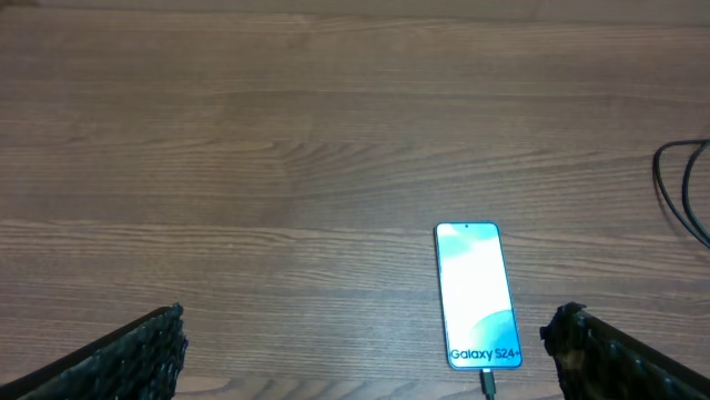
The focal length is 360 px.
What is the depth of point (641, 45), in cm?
57.0
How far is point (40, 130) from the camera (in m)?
0.483
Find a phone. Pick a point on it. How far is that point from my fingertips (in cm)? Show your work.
Where the fingertips would meet: pixel (352, 328), depth ≈ 9.5 cm
Phone: pixel (477, 301), depth ≈ 38.9 cm
Forward = object depth − fingertip depth = 38.9 − 9.5 = 29.4 cm
Right of the fingertips ≈ 13.3 cm
Down from the fingertips ≈ 7.5 cm
Total distance = √(forward² + right² + down²) = √(29.4² + 13.3² + 7.5²) = 33.1 cm
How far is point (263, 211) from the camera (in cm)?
43.6
